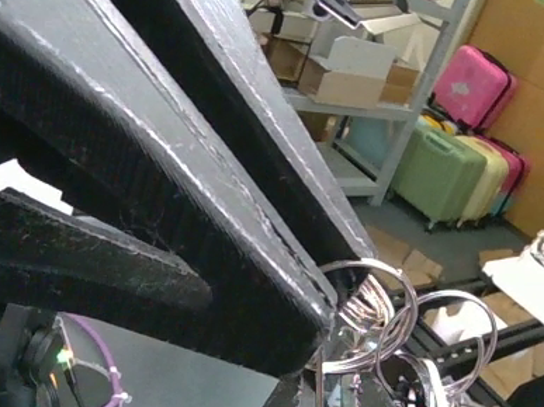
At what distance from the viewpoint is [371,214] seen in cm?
283.8

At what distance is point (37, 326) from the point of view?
39.8cm

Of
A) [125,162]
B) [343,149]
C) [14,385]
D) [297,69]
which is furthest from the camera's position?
[343,149]

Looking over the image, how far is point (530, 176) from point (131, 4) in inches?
129.55

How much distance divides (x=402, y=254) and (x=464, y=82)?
4.316 feet

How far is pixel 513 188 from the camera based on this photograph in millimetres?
3099

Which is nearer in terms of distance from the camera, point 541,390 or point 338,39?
point 541,390

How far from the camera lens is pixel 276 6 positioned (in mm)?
756

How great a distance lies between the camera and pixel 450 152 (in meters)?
2.786

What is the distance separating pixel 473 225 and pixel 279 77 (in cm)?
147.3

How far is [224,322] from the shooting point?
72 mm

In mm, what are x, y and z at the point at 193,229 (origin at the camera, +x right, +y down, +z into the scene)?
(-9, 3, 66)

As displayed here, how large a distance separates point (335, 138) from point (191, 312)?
3313 millimetres

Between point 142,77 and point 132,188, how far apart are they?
0.013 m

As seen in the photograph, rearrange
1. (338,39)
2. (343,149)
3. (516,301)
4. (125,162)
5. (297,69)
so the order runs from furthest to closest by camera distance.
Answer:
1. (343,149)
2. (297,69)
3. (338,39)
4. (516,301)
5. (125,162)

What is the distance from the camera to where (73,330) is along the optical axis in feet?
1.893

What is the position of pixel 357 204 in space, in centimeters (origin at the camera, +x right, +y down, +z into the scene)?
(45.4, 0.3, 289.6)

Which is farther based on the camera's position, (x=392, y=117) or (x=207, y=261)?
(x=392, y=117)

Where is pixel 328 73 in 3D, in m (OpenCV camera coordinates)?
(0.240, -0.550, 2.335)

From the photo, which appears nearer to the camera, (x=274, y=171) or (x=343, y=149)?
(x=274, y=171)

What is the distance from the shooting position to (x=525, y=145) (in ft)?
9.924

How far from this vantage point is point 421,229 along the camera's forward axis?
112.53 inches
